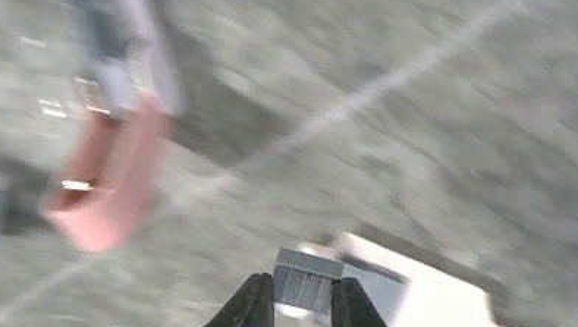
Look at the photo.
What's the distance from my viewpoint to the surface at (x=56, y=21)? Looks like 24.3 cm.
How far does the camera sit from the surface at (x=15, y=60)? Roughly 24.9 cm from the viewpoint.
What is the distance between the surface at (x=103, y=8) and the surface at (x=56, y=21), measured point to point? Best guess: 2.9 cm.
Estimate the camera's range to the surface at (x=565, y=192). Somewhere near 21.2 cm.
What's the z-distance of the surface at (x=562, y=47) from the camera? Looks like 20.5 cm.
The surface at (x=562, y=47) and the surface at (x=15, y=60): distance? Somewhere around 19.7 cm.
10 cm — is the surface at (x=417, y=255) closer than that to the camera? Answer yes or no. no
